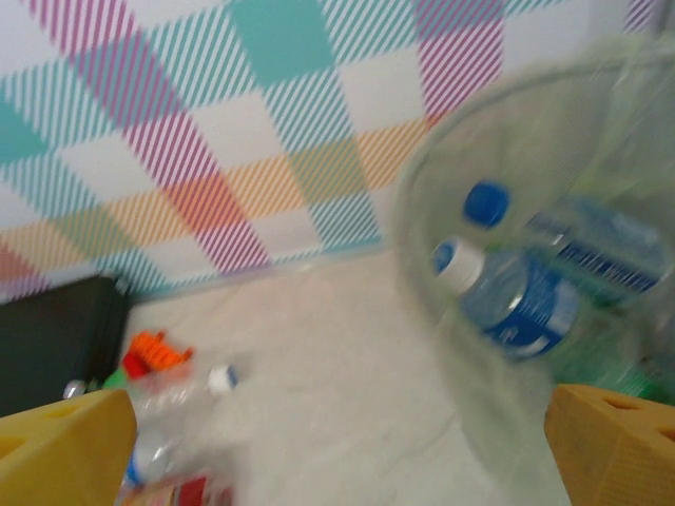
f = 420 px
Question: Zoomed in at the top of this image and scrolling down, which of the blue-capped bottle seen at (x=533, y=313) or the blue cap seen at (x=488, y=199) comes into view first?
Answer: The blue cap

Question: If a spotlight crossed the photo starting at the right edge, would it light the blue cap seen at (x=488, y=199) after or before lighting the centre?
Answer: Before

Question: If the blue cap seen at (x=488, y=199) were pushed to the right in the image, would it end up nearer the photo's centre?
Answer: No

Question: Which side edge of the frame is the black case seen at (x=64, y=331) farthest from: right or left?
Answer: Right

